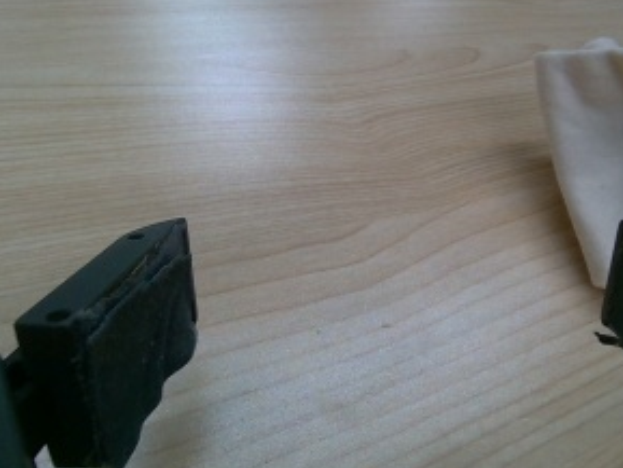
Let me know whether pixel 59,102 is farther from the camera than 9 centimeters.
Yes.

